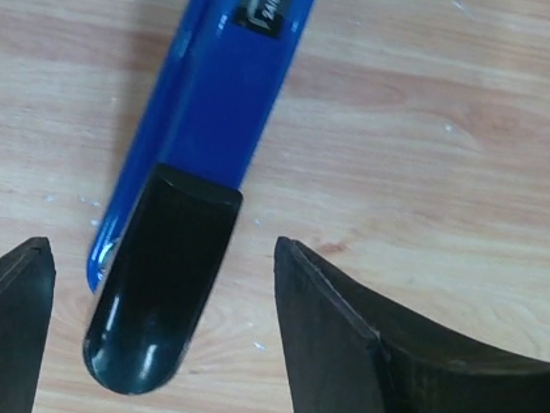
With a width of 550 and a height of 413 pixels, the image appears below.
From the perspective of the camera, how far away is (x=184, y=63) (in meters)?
0.155

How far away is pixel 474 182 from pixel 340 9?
79 millimetres

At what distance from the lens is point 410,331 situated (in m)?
0.092

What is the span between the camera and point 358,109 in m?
0.199

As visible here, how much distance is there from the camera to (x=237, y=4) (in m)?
0.139

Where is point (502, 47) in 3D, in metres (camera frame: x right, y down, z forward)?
(0.073, -0.053, 0.200)

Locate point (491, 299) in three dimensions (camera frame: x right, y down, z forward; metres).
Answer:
(0.081, 0.035, 0.236)

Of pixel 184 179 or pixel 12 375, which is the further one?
pixel 184 179

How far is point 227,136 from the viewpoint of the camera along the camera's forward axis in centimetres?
14.4

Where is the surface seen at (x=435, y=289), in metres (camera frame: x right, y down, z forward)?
(0.059, 0.031, 0.230)

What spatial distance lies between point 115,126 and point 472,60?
0.121 metres

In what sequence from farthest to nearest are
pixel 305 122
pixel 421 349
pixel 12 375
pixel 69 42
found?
1. pixel 305 122
2. pixel 69 42
3. pixel 12 375
4. pixel 421 349

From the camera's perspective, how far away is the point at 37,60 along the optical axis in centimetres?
17.3

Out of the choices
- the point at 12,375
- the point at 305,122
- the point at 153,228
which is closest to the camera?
the point at 12,375

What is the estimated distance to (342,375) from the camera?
0.318 ft

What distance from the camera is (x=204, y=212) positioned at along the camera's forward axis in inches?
5.52

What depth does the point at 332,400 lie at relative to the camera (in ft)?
0.337

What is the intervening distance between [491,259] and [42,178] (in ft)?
0.553

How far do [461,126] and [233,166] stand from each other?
0.098 metres

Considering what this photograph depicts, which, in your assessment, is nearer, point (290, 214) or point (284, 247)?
point (284, 247)

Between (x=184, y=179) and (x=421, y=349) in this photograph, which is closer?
(x=421, y=349)

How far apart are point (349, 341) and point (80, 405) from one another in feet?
0.560
